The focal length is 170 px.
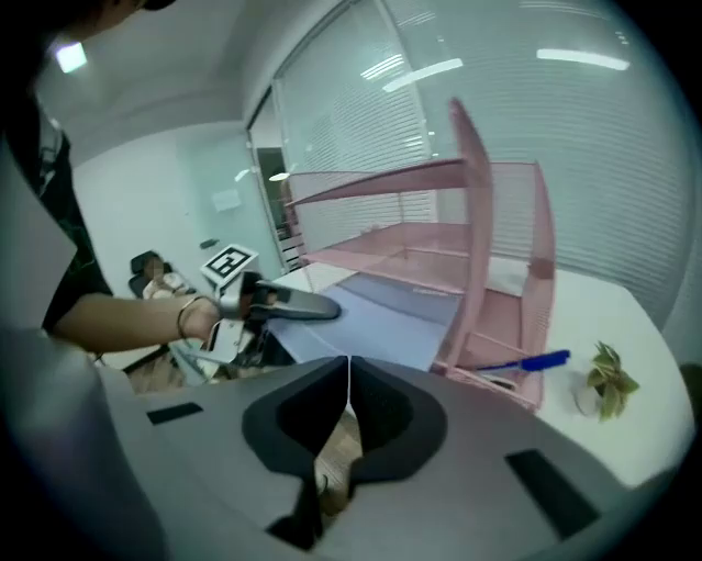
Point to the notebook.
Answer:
(385, 320)

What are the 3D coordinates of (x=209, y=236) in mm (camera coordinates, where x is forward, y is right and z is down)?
(1423, -1516, -462)

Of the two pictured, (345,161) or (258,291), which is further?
(345,161)

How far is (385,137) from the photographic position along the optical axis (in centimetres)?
58.8

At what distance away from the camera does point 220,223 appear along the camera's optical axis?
1.479 metres

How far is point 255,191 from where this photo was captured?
5.549ft

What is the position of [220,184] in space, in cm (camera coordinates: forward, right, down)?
(137.8, -143.4, -103.8)

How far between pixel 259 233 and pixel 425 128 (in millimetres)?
1972

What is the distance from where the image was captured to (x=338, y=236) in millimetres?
1067

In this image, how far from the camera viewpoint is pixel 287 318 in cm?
18.6

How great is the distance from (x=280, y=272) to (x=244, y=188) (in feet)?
3.781

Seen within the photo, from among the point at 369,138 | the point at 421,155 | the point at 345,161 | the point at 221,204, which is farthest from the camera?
the point at 221,204

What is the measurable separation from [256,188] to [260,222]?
16.75 inches

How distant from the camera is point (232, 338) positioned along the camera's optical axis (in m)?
0.154

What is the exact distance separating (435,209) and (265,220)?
1957mm

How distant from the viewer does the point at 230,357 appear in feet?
0.467

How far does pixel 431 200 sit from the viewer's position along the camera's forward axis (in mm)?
581

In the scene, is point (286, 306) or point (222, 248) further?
point (222, 248)
